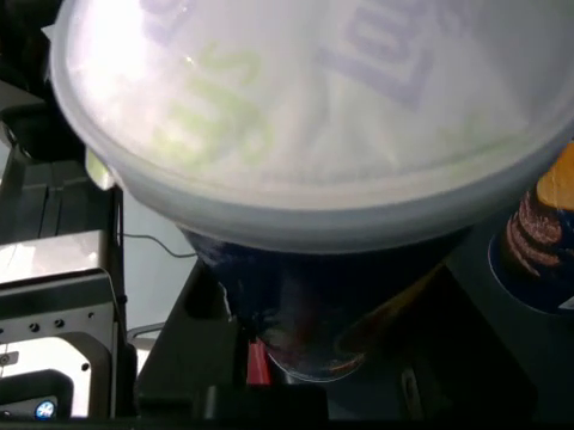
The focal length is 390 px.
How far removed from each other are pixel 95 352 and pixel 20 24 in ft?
1.090

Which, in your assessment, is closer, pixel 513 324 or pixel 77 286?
pixel 513 324

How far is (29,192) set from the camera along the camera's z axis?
477mm

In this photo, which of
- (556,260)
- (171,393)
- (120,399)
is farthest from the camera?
(120,399)

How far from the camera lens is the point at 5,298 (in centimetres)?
41.0

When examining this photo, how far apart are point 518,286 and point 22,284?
1.513ft

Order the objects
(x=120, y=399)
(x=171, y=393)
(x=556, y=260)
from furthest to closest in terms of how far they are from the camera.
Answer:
1. (x=120, y=399)
2. (x=556, y=260)
3. (x=171, y=393)

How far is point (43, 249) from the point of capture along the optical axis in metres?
0.433

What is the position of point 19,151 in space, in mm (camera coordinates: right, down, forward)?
(-346, -83, 494)

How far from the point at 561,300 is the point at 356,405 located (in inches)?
5.04

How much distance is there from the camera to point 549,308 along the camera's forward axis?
23.1 cm

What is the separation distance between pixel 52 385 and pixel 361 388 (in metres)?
0.318

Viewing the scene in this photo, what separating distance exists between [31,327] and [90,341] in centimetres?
7.1

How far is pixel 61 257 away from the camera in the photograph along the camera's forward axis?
1.405 ft

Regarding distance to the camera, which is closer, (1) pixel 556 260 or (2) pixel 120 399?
(1) pixel 556 260

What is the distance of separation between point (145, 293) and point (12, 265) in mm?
864

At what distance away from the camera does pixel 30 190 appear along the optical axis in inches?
18.84

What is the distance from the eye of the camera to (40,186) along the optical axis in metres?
0.480

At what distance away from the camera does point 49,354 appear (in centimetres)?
38.6

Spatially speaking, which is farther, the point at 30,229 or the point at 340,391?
the point at 30,229

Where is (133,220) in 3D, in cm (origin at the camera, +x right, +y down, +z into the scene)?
(-55.6, 1.9, 139.9)

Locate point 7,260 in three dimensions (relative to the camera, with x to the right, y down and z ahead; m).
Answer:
(-0.310, 0.051, 0.424)

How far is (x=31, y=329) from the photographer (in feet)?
1.341
